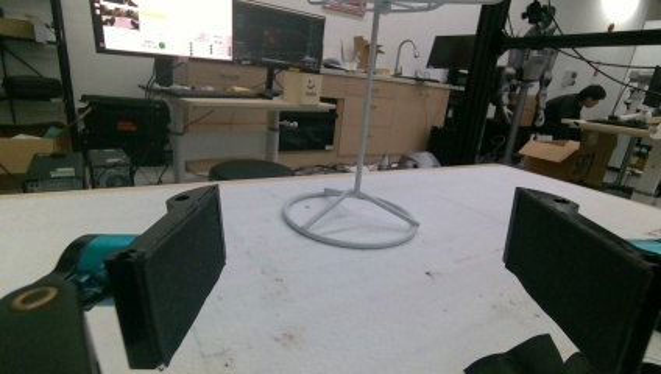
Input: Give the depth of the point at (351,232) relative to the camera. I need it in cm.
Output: 31.9 cm
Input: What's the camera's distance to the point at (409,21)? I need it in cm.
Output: 323.7 cm
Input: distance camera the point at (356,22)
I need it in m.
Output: 3.063 m
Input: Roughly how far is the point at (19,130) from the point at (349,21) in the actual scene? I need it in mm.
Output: 2556 mm
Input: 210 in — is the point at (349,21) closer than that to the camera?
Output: yes
